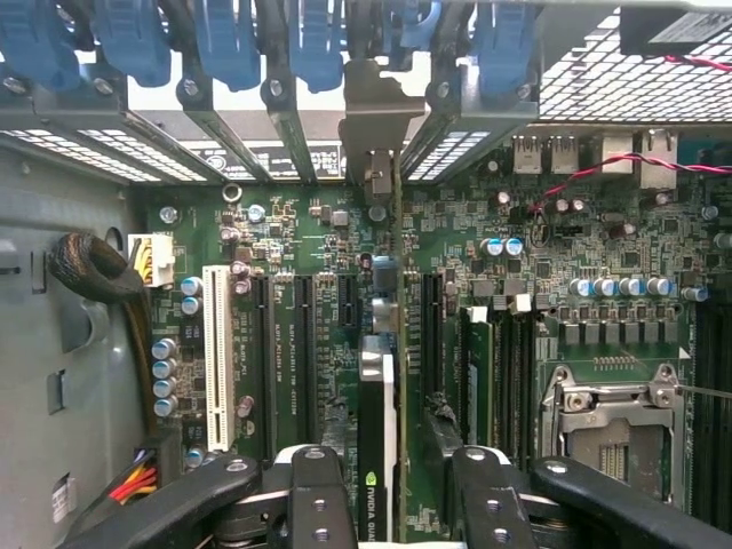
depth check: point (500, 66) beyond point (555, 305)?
no
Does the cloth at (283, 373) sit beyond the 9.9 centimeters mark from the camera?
not in this picture
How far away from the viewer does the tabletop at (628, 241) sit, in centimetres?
not in the image
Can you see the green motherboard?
yes
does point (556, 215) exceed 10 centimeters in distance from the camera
yes
